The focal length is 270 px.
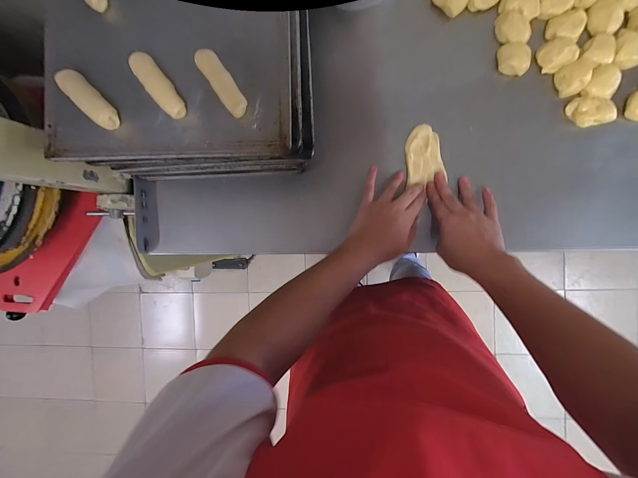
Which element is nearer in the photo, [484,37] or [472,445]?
[472,445]

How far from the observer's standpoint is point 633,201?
1.567ft

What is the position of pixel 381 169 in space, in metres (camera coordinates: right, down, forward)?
(0.115, -0.129, 0.502)

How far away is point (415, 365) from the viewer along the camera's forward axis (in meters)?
0.28

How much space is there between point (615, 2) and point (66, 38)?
0.81m

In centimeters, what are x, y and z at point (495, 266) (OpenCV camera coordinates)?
(24.0, 3.7, 37.0)

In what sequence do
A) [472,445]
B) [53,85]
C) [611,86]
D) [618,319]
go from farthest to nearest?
[618,319], [611,86], [53,85], [472,445]

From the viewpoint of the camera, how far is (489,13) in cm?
47.3

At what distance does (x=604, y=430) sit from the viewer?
0.26m

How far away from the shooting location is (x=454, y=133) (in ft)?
1.58

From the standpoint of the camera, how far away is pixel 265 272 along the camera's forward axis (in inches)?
56.11

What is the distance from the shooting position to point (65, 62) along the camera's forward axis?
1.211 feet

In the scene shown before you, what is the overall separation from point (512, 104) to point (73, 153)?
0.68m

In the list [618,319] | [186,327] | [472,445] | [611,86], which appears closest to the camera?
[472,445]

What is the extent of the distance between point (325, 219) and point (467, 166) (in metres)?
0.27

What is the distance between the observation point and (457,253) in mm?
411

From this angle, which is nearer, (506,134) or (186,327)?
(506,134)

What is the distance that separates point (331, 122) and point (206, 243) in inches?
14.16

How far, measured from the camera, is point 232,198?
541 millimetres

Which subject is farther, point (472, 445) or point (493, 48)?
point (493, 48)

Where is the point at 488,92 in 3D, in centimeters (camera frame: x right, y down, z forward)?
(29.1, -25.2, 46.7)

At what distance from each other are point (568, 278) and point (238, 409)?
62.08 inches

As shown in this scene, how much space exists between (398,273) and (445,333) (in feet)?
2.31
